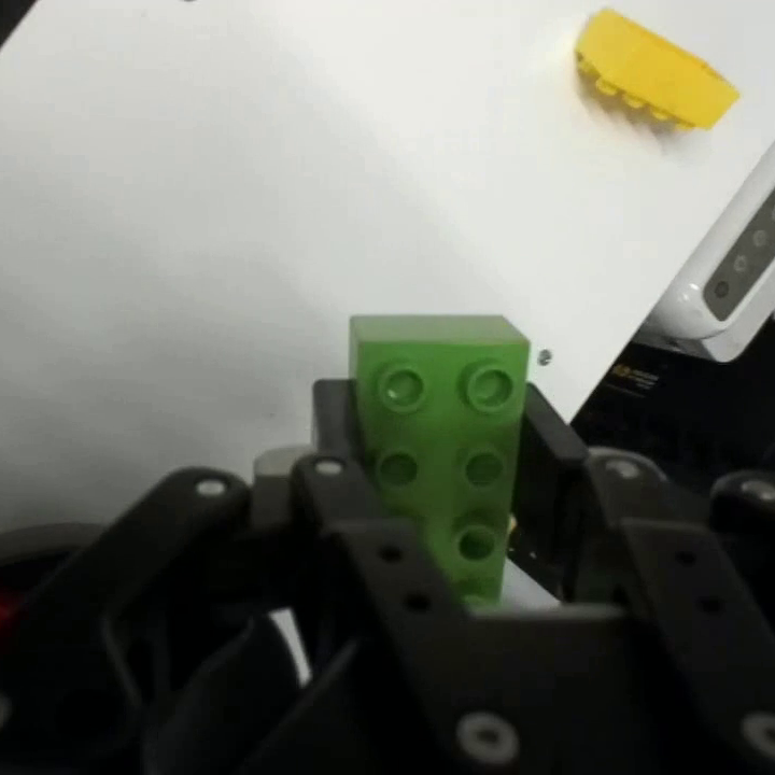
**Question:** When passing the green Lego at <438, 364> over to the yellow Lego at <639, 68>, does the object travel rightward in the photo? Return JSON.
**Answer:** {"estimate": "yes"}

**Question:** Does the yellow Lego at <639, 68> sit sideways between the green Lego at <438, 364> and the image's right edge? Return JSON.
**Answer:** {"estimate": "yes"}

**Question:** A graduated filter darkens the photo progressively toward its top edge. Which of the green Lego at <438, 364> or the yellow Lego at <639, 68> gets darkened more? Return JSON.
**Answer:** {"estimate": "the yellow Lego"}

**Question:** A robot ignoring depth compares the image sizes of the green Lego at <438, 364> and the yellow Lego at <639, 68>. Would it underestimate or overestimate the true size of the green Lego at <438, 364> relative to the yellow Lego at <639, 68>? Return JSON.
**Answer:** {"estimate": "overestimate"}

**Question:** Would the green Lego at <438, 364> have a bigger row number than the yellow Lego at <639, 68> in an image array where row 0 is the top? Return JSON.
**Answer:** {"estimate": "yes"}

